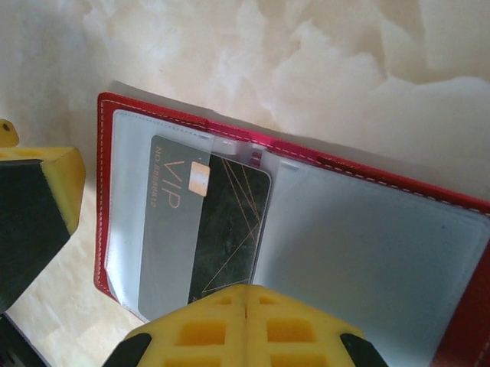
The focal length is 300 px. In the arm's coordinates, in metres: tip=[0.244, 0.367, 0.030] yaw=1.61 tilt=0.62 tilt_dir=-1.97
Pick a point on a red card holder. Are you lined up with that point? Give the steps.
Red card holder: pixel (465, 344)
Where the gripper would land, going straight down: (270, 279)
Offset right in the image ≈ 0.058 m
Offset up in the image ≈ -0.004 m
Image right, in the arm's axes = (cos(yaw), sin(yaw)) = (cos(1.61), sin(1.61)) = (-0.039, 0.999)
Image up, in the arm's axes = (-sin(yaw), cos(yaw)) = (-0.999, -0.039)
Move = offset right · image right + offset up · image up = 0.058 · (-0.039, 0.999) + (-0.004) · (-0.999, -0.039) = (0.002, 0.058) m
Goal = tip + move = (0.244, 0.367) + (0.002, 0.058) = (0.246, 0.425) m
Distance to move = √(0.002² + 0.058²) = 0.058 m
Lined up (within 0.02 m)? 0.058 ≥ 0.02, so no
